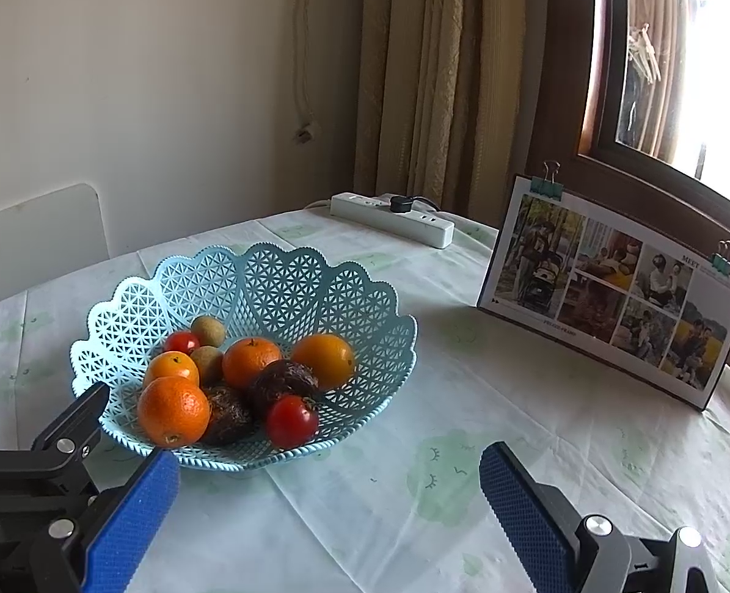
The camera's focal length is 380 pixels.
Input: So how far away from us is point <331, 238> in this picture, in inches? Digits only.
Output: 18.9
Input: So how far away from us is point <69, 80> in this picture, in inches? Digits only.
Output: 16.7
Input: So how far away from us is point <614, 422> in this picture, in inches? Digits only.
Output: 9.7
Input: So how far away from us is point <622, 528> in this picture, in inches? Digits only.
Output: 6.5
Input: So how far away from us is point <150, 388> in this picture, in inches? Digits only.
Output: 6.4
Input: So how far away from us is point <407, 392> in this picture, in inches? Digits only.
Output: 10.1
